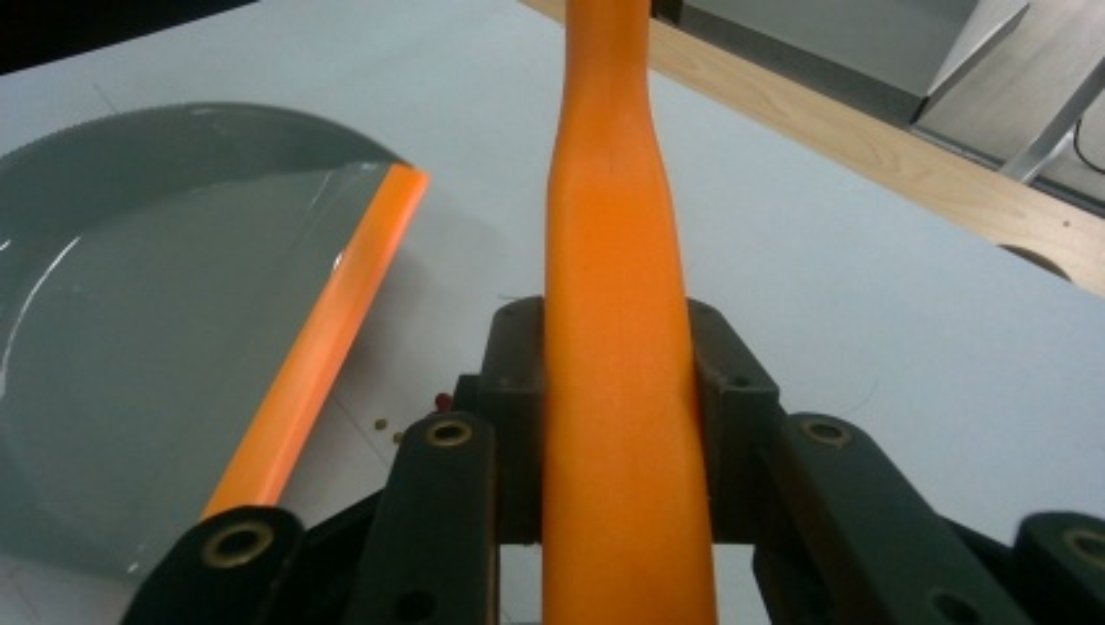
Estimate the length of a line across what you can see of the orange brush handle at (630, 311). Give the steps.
Real size ~ 2.2 cm
Endpoints: (549, 314), (687, 310)
Size in the image = sqrt((687 - 549)**2 + (314 - 310)**2) = 138 px
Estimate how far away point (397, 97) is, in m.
0.369
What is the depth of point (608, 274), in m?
0.095
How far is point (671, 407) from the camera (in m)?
0.082
